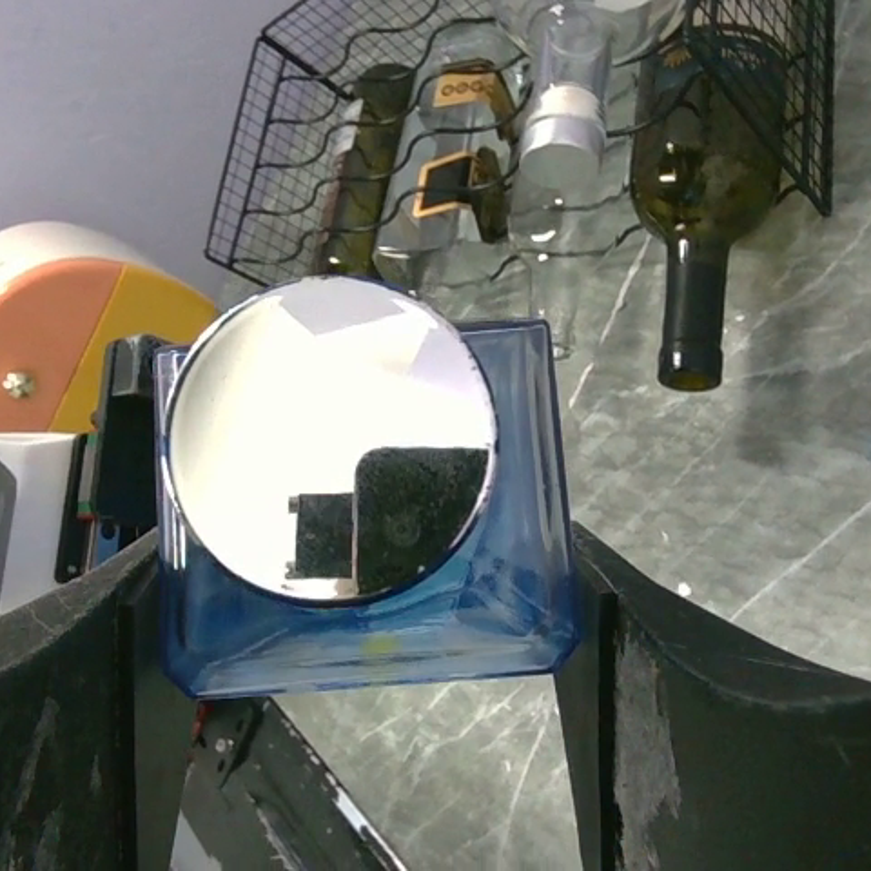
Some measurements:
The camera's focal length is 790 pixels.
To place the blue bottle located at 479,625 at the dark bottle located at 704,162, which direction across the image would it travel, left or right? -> Right.
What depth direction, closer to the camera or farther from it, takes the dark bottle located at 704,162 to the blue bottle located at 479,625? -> Closer.
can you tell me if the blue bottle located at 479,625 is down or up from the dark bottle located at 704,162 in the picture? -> Down.
